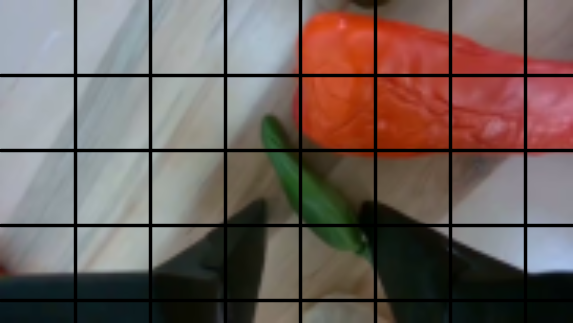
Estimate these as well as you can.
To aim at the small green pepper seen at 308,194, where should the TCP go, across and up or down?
left 0.004 m, up 0.014 m
